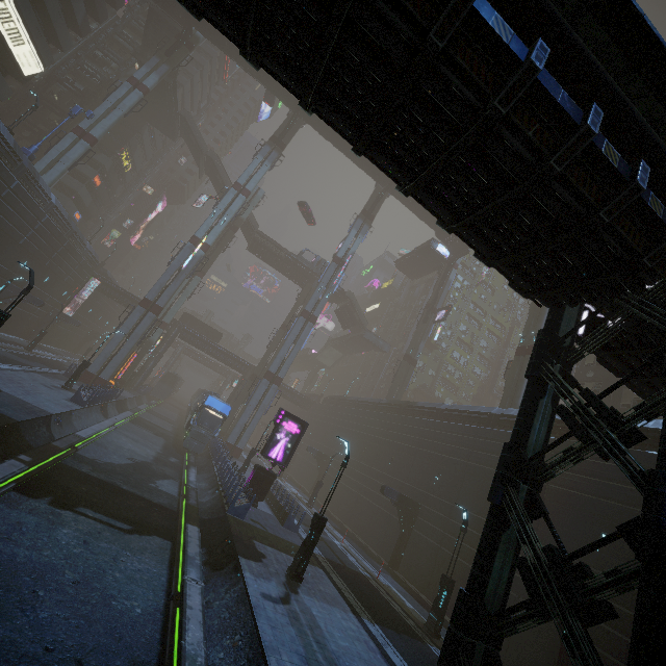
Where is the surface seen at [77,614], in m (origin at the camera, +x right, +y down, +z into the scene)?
(-6.02, 6.63, 7.85)

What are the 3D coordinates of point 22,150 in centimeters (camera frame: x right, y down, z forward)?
(-2561, -1506, 2745)

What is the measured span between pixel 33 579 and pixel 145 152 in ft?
233

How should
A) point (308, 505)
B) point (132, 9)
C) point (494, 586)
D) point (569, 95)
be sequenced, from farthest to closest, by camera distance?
point (132, 9), point (308, 505), point (494, 586), point (569, 95)

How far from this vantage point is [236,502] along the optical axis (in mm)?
18031

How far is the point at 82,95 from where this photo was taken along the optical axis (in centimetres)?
4591

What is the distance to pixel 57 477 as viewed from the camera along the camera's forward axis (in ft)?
45.6

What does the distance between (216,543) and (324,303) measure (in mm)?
32271

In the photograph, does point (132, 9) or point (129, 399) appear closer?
point (129, 399)

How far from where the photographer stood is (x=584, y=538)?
16484mm

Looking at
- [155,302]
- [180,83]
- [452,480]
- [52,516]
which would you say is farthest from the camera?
[180,83]

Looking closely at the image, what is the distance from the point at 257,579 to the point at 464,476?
17.9 metres

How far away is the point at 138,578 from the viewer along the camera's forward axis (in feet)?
33.8

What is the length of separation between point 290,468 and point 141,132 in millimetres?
60953

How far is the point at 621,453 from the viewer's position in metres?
5.60

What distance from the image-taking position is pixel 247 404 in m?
38.4

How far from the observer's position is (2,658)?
20.0ft

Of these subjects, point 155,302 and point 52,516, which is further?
point 155,302

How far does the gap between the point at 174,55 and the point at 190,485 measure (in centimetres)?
4881

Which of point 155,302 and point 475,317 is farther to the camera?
point 475,317

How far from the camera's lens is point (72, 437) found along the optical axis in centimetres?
1702

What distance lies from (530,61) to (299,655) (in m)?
13.4

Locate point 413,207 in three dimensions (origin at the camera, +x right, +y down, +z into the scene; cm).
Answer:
(1191, -1852, 4919)
